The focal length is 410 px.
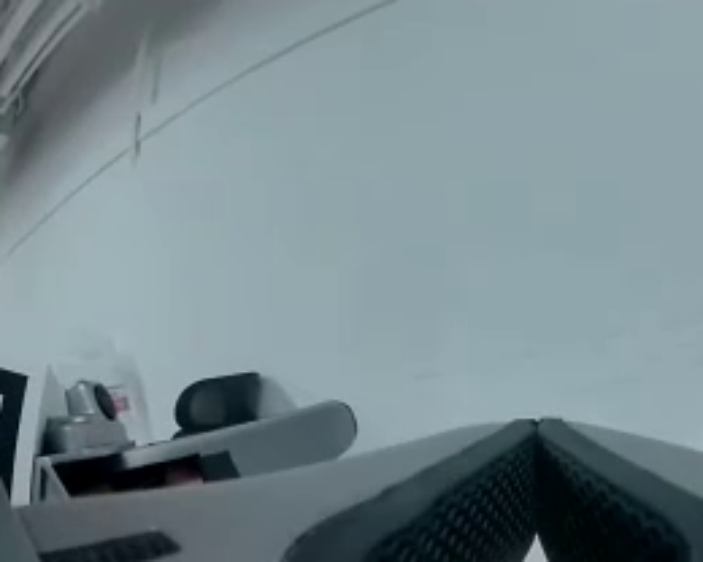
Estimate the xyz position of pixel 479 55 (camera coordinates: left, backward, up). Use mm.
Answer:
(-295, -927, 587)

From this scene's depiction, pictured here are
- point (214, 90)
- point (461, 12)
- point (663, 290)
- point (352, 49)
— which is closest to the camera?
point (663, 290)

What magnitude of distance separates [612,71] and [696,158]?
0.294 m

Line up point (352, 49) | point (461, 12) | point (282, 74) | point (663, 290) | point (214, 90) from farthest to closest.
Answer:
1. point (214, 90)
2. point (282, 74)
3. point (352, 49)
4. point (461, 12)
5. point (663, 290)

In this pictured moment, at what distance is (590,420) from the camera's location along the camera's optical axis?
76.8cm

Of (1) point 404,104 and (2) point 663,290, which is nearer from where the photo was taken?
(2) point 663,290

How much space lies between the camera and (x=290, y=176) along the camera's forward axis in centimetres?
127.6

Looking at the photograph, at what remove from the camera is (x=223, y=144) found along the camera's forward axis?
1.485 metres

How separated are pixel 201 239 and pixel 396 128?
2.697 feet

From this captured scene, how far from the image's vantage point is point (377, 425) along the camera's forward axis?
1.082 m

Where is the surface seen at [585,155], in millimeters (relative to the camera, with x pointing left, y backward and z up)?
(-502, -769, 279)

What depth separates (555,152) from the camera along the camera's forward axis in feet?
2.657

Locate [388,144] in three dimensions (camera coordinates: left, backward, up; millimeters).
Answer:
(-83, -1077, 362)

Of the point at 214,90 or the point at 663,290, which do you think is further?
the point at 214,90

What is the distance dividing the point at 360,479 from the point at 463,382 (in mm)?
911

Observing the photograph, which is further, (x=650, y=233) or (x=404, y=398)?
(x=404, y=398)

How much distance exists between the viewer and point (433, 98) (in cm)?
100.1

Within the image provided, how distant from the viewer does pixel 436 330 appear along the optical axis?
98.3cm

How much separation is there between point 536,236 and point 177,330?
1315mm

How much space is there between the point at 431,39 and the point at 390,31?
0.150 meters

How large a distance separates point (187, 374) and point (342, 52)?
119.8 cm

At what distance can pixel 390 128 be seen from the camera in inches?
42.27

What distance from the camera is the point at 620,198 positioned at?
2.373 feet
